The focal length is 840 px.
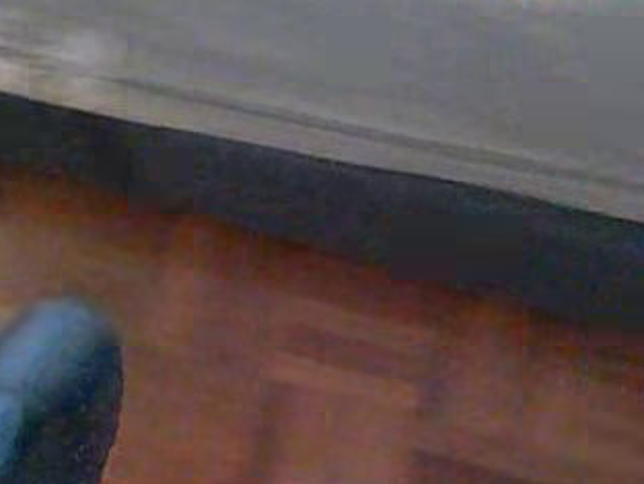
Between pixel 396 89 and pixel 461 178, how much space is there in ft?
0.232

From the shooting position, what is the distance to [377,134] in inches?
15.71

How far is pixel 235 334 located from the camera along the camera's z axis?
65.2cm

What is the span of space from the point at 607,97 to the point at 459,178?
9.7cm

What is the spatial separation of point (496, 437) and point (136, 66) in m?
0.400

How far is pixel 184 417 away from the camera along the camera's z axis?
25.33 inches

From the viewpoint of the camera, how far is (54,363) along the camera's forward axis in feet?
0.265

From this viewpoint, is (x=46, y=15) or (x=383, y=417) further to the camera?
(x=383, y=417)

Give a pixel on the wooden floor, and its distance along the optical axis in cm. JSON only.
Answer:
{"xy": [346, 419], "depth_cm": 64.5}

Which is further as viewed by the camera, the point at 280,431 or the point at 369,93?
the point at 280,431

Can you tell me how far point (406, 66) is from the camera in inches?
13.60

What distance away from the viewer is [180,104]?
42.7 centimetres

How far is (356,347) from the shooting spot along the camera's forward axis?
649 mm

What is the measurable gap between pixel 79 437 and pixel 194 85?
341 millimetres

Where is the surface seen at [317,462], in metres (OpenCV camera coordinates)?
(-0.003, 0.174, 0.641)

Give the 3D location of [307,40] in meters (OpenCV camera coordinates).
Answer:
(-0.006, -0.081, 0.348)

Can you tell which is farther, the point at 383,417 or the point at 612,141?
the point at 383,417

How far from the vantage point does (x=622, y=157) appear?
362 millimetres
